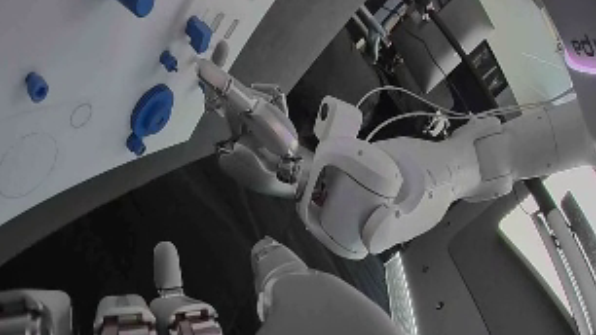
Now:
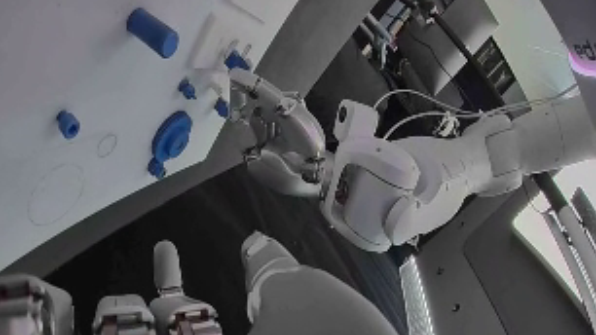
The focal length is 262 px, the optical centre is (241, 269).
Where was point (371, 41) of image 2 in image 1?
[364, 35]
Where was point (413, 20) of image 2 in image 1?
[409, 16]
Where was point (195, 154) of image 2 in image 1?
[177, 133]
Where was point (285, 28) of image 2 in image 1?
[275, 7]
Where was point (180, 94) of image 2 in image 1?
[161, 66]
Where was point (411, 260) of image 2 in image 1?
[397, 256]
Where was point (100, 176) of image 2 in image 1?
[74, 148]
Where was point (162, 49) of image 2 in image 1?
[137, 8]
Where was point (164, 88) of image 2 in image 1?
[144, 57]
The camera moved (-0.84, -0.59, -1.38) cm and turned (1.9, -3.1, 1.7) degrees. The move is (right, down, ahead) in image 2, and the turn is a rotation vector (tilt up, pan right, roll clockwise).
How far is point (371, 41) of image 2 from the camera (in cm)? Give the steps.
Match in image 1: (364, 35)
Lens distortion: too large to triangulate
Estimated depth ≈ 129.5 cm
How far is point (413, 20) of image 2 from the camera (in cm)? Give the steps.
Match in image 1: (409, 16)
Lens distortion: too large to triangulate
Estimated depth ≈ 106.6 cm
